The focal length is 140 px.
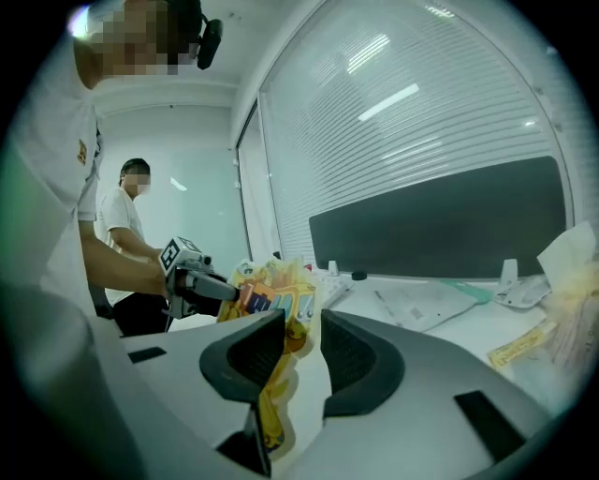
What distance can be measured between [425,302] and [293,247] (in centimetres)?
71.4

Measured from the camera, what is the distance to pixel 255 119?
1213mm

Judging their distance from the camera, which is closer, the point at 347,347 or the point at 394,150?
the point at 347,347

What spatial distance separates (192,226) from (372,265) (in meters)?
1.826

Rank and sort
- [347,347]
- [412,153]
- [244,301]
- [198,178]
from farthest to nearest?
[198,178] > [412,153] > [244,301] > [347,347]

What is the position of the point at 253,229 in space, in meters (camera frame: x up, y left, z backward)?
(0.130, 0.613, -1.744)

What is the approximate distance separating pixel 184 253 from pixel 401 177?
570 millimetres

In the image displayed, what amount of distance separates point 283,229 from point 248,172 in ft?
3.809

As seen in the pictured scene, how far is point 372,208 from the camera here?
1.272 feet

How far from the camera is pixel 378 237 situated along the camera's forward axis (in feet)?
1.283

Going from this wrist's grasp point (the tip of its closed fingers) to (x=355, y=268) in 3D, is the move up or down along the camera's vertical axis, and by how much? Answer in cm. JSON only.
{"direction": "down", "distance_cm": 5.1}

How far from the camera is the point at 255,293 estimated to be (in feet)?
0.672

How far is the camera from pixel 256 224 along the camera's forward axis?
1761mm

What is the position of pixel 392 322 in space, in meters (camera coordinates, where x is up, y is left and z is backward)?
(-0.143, -0.157, -0.197)

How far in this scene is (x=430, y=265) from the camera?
0.280 metres

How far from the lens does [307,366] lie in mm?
157

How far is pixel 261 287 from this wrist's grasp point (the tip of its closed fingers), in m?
0.113

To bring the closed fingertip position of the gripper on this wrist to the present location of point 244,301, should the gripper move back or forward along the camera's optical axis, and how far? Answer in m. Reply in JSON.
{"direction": "forward", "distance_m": 0.104}

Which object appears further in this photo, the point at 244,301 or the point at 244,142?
the point at 244,142

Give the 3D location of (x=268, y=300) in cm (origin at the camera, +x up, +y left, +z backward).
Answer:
(-8.6, 4.7, -18.8)

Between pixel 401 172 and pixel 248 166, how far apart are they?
1.699 meters

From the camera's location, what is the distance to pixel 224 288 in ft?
0.702

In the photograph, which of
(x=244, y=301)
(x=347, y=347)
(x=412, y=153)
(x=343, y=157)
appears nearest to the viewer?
(x=347, y=347)

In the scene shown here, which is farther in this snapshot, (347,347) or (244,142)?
(244,142)

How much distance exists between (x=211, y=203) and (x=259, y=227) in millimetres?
679

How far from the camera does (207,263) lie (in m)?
0.277

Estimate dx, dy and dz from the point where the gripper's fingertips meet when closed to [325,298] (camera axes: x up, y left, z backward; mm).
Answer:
(-83, -62, -201)
